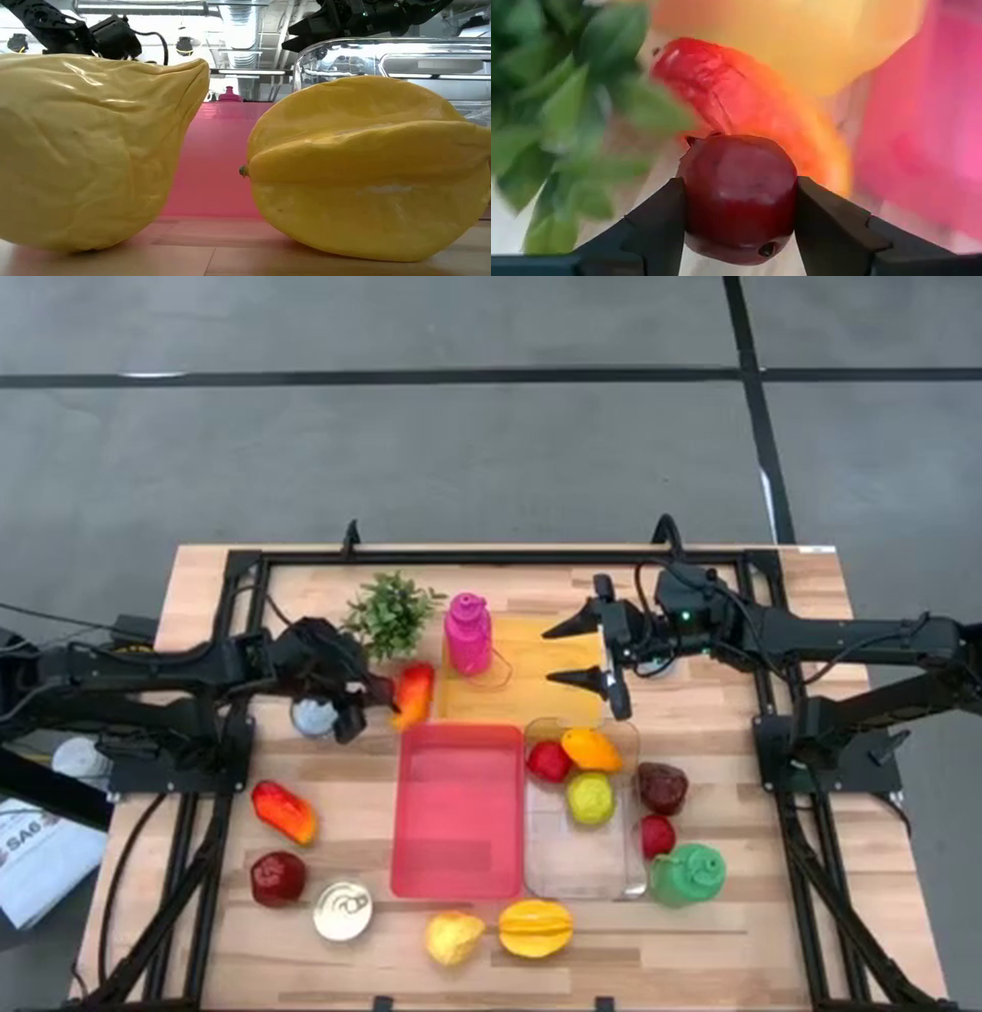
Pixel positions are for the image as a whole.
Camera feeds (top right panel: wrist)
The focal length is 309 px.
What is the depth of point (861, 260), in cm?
6.4
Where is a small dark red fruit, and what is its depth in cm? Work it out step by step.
Position in the image: (737, 196)
Opposite edges: (733, 264), (738, 135)
Size in pixels = sqrt((738 - 733)^2 + (264 - 135)^2) = 129 px
True size: about 4.1 cm
Depth = focal length * true size / size in pixels = 309 * 4.1 / 129 = 9.8 cm
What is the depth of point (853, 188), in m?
0.18
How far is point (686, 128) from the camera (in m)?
0.14
